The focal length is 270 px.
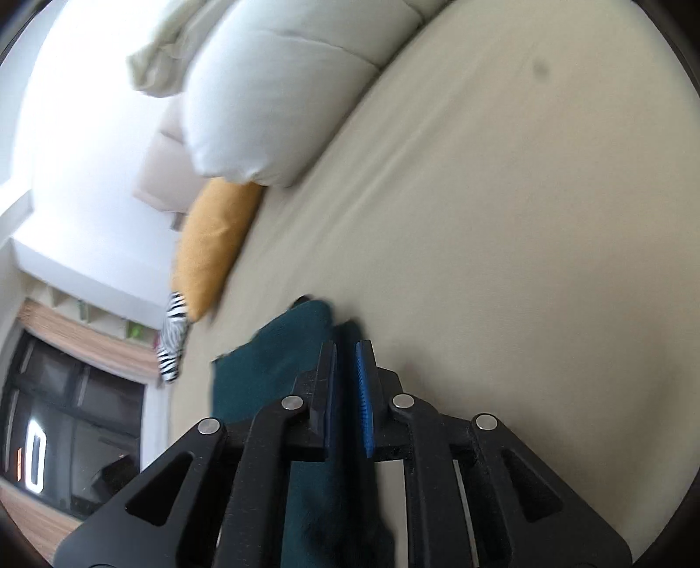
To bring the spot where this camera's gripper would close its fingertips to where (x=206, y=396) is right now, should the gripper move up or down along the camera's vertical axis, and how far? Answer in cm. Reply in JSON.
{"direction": "down", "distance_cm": 17.2}

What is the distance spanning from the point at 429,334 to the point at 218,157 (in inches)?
10.84

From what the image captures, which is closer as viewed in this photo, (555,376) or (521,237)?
(555,376)

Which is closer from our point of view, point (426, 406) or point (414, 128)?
point (426, 406)

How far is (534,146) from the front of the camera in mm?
104

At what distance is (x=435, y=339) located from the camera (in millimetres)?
127

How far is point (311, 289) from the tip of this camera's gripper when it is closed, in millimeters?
113

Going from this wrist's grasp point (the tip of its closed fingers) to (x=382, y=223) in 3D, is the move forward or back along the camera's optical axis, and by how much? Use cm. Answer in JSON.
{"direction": "forward", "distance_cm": 5.9}

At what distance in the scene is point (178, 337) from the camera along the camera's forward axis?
2.302 ft

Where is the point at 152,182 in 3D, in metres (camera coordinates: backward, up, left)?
(-1.327, 0.625, 1.208)

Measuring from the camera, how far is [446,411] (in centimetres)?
10.7

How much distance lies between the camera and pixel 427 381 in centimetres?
12.1

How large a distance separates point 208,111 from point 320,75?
0.414 ft

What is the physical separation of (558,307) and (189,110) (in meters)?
0.374

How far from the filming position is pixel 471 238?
0.126m

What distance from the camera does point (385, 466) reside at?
117 millimetres

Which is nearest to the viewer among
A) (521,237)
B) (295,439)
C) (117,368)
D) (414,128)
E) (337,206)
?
(295,439)

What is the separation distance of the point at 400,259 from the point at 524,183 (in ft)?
0.286

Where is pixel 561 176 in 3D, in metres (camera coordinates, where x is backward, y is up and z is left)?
(-0.090, 0.050, -0.106)

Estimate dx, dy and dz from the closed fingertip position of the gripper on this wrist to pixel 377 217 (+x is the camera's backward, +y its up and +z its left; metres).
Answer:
(-0.065, 0.082, -0.025)

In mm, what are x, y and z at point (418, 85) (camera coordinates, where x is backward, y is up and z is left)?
(-200, 185, -73)

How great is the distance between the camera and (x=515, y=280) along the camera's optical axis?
0.102m

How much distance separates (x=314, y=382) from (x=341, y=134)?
0.298m

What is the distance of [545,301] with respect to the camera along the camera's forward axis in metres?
0.088

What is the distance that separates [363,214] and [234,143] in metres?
0.166

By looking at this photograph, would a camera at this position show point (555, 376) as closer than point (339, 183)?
Yes

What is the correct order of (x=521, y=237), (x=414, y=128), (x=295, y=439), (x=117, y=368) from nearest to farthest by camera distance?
(x=295, y=439) < (x=521, y=237) < (x=414, y=128) < (x=117, y=368)
